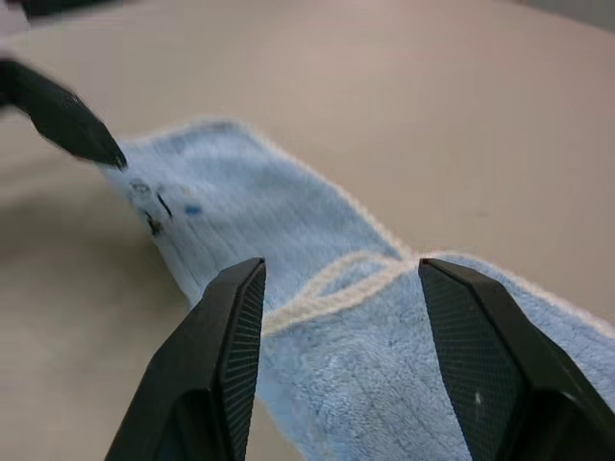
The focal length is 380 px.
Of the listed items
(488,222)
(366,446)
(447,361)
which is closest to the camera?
(447,361)

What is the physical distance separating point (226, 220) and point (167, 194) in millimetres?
46

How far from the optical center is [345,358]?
0.156 m

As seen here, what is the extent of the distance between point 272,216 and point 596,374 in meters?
0.170

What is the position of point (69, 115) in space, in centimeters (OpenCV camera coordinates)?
(-10.2, -5.0, 16.4)

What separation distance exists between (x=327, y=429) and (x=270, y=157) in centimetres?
18.1

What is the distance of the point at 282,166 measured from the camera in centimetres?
26.0

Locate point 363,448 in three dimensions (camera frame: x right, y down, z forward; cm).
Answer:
(2.2, 8.0, 13.7)

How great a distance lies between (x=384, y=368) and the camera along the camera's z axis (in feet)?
0.504

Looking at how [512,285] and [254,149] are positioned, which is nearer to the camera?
[512,285]

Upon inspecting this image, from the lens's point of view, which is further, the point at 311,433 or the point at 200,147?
the point at 200,147

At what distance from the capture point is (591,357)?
160 mm

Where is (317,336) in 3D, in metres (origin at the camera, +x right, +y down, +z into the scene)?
(0.006, 0.046, 0.163)

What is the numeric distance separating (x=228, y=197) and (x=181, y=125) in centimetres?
9.9

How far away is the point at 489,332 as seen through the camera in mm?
67

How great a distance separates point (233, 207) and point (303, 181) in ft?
0.166

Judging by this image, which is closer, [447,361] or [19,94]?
[447,361]

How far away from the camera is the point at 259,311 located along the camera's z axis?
89 mm

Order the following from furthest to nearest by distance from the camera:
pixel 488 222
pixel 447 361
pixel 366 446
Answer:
pixel 488 222
pixel 366 446
pixel 447 361

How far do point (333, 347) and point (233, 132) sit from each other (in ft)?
0.635

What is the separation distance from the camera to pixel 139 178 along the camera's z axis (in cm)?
24.9

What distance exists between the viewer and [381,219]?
0.740 ft

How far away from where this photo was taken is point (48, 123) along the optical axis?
0.577ft
